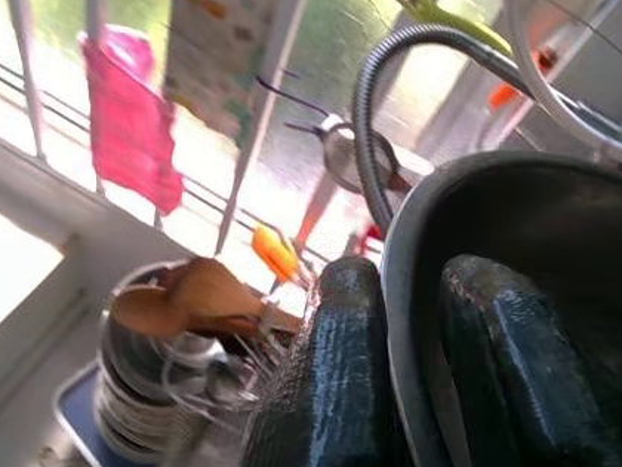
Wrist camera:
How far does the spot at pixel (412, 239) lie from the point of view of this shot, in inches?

Around 4.1 inches

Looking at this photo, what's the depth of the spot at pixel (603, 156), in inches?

Around 16.6 inches

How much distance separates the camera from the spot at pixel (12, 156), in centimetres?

Around 106.2 centimetres

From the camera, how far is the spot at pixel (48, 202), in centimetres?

Around 112.2 centimetres

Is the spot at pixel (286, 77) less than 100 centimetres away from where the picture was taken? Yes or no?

Yes

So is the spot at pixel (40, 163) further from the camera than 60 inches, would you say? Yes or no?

No

